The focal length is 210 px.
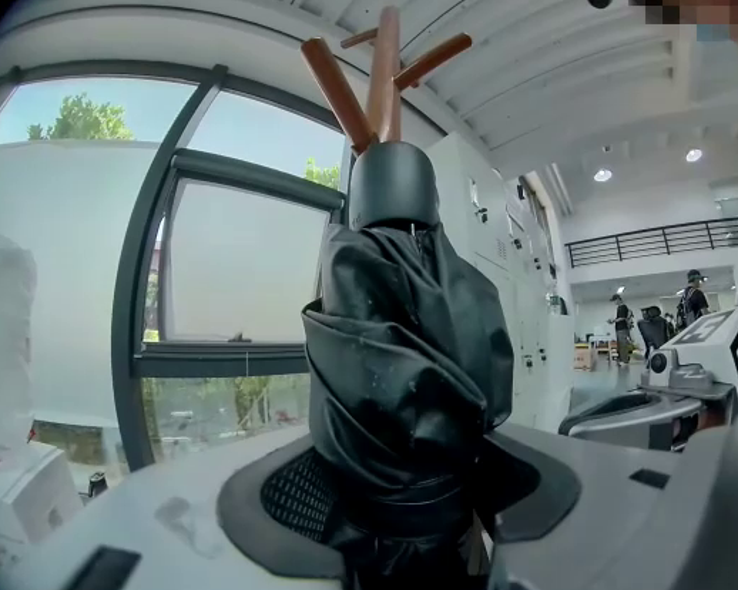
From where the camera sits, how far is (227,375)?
75.0 cm

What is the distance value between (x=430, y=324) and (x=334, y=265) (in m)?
0.045

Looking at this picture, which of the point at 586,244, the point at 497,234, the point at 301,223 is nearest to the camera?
the point at 497,234

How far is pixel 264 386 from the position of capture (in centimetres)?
90.6

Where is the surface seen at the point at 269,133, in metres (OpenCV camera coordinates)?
(-0.571, -0.912, 1.035)

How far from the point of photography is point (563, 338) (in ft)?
3.422

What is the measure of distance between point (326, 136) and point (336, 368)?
1597mm

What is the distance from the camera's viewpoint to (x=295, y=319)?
3.531ft

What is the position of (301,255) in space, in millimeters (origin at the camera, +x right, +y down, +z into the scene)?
(-353, -205, 1109)

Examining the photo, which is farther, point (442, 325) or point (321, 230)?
point (321, 230)

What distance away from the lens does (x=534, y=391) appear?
73.7 cm

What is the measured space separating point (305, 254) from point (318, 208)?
26.4 cm

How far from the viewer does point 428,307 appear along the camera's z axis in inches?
3.18

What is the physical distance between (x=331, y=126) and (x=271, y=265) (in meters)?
1.018

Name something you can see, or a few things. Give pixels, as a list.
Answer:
- umbrella (406, 378)

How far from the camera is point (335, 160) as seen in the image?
125.7cm

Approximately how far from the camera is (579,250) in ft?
16.727

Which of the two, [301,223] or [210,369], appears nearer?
[210,369]
